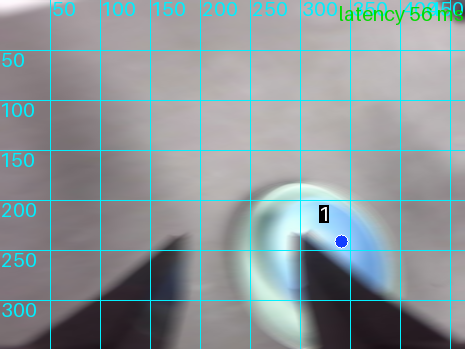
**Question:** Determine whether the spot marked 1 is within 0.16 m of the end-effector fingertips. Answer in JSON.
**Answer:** {"value": false}

